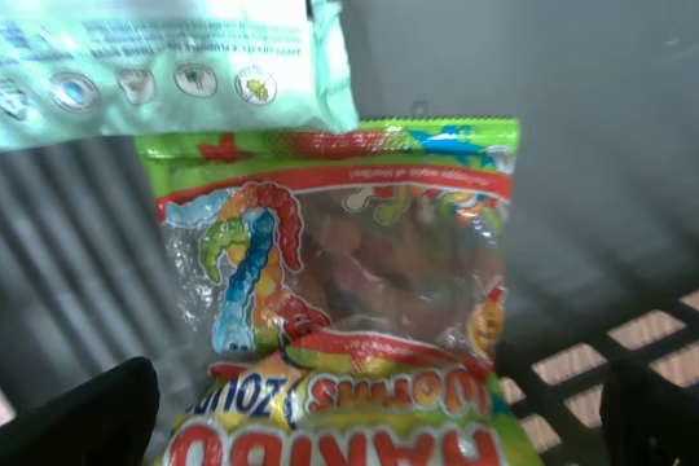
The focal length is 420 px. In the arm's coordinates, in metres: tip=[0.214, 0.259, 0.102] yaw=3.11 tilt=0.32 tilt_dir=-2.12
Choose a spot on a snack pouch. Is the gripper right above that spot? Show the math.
Snack pouch: pixel (329, 228)
Spot straight below the gripper: (343, 298)
Error right in the picture ~ -0.004 m
Error up in the picture ~ 0.025 m
Picture right, in the arm's axes = (cos(yaw), sin(yaw)) = (cos(3.11), sin(3.11)) = (-1.000, 0.032)
Picture up, in the arm's axes = (-sin(yaw), cos(yaw)) = (-0.032, -1.000)
Move = error right * picture right + error up * picture up = -0.004 * (-1.000, 0.032) + 0.025 * (-0.032, -1.000) = (0.003, -0.025) m
Target = tip + move = (0.214, 0.259) + (0.003, -0.025) = (0.217, 0.234) m
Length of the move = sqrt(0.003**2 + (-0.025)**2) = 0.025 m
Lined up (within 0.02 m)? 0.025 >= 0.02, so no
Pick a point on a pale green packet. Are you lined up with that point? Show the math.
Pale green packet: pixel (108, 66)
Spot straight below the gripper: (343, 298)
Error right in the picture ~ -0.069 m
Error up in the picture ~ 0.076 m
Picture right, in the arm's axes = (cos(yaw), sin(yaw)) = (cos(3.11), sin(3.11)) = (-1.000, 0.032)
Picture up, in the arm's axes = (-sin(yaw), cos(yaw)) = (-0.032, -1.000)
Move = error right * picture right + error up * picture up = -0.069 * (-1.000, 0.032) + 0.076 * (-0.032, -1.000) = (0.067, -0.078) m
Target = tip + move = (0.214, 0.259) + (0.067, -0.078) = (0.281, 0.181) m
Length of the move = sqrt(0.067**2 + (-0.078)**2) = 0.103 m
Lined up (within 0.02 m)? 0.103 >= 0.02, so no
